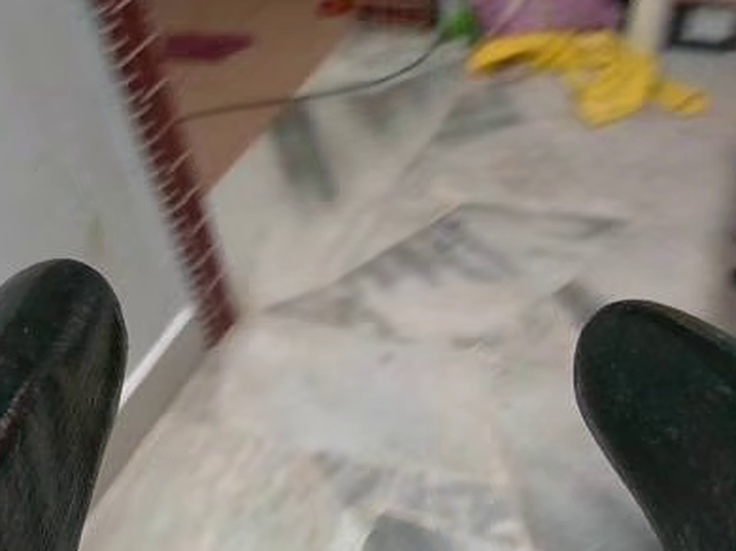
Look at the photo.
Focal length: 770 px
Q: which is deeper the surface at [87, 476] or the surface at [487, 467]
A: surface at [487, 467]
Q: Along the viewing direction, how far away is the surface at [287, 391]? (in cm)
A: 97.9
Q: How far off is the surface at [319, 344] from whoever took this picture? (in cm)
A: 102.8
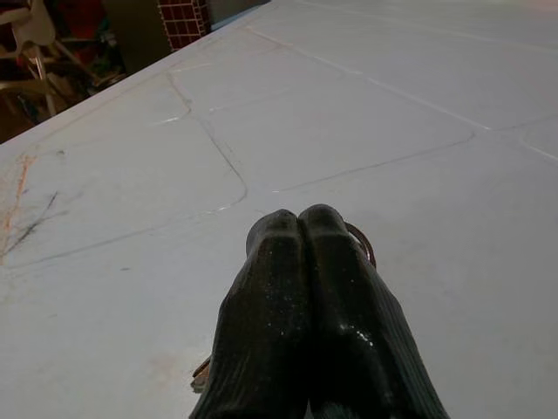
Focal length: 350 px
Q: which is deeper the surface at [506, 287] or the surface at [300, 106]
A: surface at [300, 106]
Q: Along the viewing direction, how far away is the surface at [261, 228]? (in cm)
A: 9.5
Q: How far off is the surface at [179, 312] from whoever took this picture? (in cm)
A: 10.9
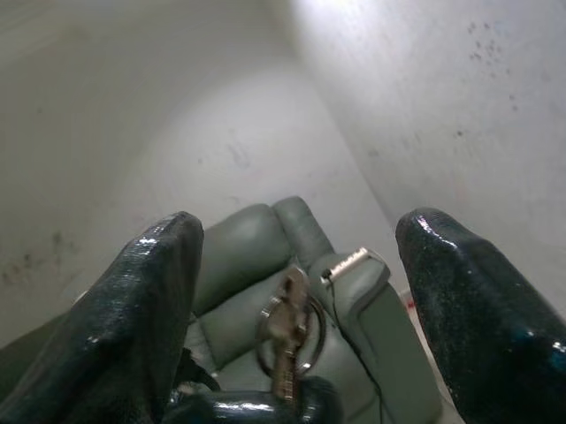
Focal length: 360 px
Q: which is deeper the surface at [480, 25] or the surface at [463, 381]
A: surface at [480, 25]
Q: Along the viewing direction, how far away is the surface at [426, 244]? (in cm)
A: 8.3
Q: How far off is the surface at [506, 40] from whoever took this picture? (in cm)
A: 65.0
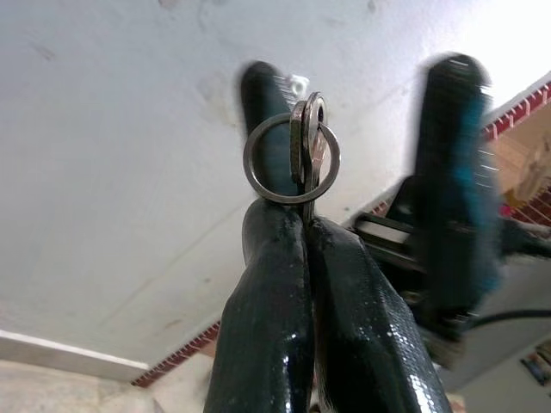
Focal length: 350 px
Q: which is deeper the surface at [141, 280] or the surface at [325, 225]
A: surface at [141, 280]
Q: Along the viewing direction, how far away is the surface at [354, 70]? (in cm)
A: 71.2
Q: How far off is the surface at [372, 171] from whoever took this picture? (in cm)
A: 92.4
